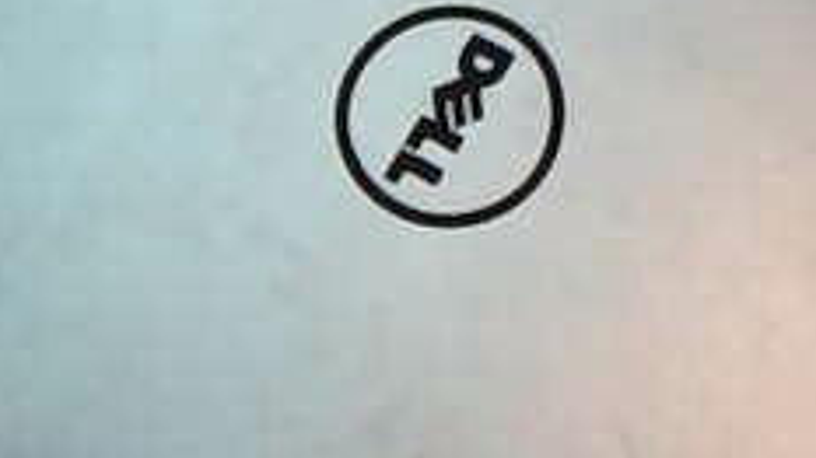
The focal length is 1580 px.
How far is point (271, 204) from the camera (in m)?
0.274
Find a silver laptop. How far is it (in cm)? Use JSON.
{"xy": [541, 29], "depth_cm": 28.0}
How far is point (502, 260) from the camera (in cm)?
27.0
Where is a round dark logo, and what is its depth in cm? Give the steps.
Pixel: (446, 106)
Opposite edges: (337, 115), (562, 115)
Size in the image = 562 − 337 = 225 px
Real size ≈ 3.9 cm
Depth = focal length × real size / size in the image = 1580 × 3.9 / 225 = 27.4 cm
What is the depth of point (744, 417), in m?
0.262
